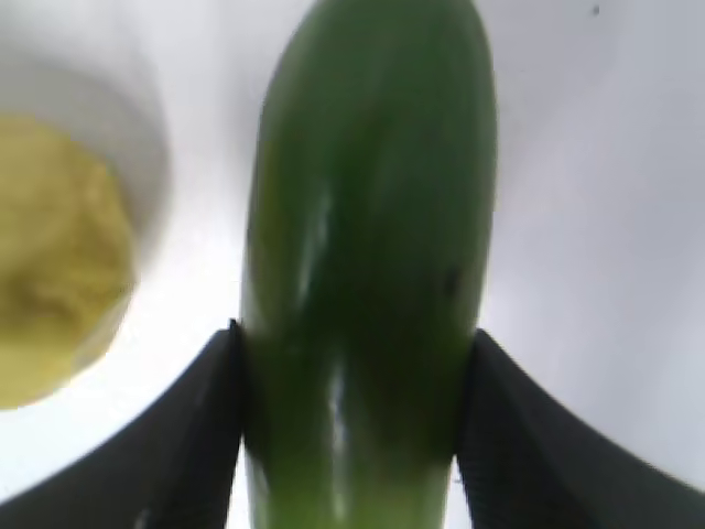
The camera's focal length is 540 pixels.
If the image is cropped to the columns between its left edge and the cucumber at [369, 254]'s center, is the pear at [55, 277]'s center inside the crop?
a) yes
b) no
a
In which direction, leftward or rightward from the camera, would a sideways sweep of the cucumber at [369, 254] bring it into contact with the pear at [55, 277]?
a) leftward
b) rightward
a
